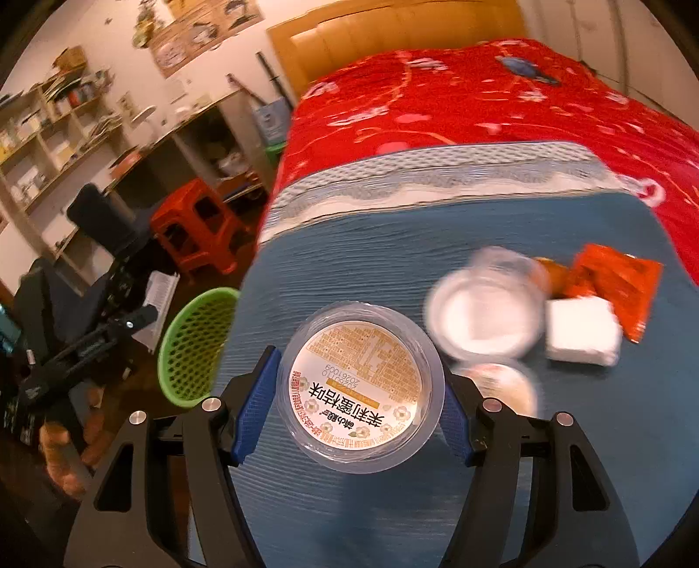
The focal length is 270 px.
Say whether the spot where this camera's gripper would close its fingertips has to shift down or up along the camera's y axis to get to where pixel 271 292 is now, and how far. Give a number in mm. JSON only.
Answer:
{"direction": "up", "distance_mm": 24}

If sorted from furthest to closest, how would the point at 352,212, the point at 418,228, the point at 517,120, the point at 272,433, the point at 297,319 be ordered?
the point at 517,120, the point at 352,212, the point at 418,228, the point at 297,319, the point at 272,433

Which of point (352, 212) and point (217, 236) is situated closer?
point (352, 212)

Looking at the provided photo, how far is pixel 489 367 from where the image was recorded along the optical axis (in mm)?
151

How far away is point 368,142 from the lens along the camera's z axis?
0.530 metres

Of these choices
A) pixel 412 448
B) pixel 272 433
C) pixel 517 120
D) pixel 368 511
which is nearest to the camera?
pixel 412 448

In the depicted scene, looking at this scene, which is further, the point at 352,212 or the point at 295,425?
the point at 352,212

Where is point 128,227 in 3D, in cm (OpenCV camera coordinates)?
(-122.0, -29.9, 107.5)

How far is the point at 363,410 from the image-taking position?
0.097 m

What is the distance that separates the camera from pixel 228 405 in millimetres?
76

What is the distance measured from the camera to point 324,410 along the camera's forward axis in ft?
0.329

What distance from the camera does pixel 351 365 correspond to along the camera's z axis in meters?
0.106

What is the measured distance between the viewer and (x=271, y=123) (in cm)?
147.7

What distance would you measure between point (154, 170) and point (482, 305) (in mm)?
2472

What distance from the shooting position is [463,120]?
489 millimetres

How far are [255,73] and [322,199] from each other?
5.523ft

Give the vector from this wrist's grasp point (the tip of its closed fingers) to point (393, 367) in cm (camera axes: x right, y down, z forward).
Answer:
(1.5, -0.3, -2.9)

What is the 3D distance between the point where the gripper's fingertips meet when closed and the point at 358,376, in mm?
26

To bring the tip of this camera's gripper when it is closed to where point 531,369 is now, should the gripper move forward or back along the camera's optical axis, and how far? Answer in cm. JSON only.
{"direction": "forward", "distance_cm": 4.0}

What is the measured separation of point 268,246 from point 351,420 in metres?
0.366

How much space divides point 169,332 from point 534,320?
0.665 meters

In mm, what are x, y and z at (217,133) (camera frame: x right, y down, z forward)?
(-928, -1034, 1486)

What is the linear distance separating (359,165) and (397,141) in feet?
0.356

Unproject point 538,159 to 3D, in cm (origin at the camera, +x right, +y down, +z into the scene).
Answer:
(31.5, -20.6, 33.6)

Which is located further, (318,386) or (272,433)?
(272,433)

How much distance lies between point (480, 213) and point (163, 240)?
1.435 m

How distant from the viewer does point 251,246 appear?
4.526 feet
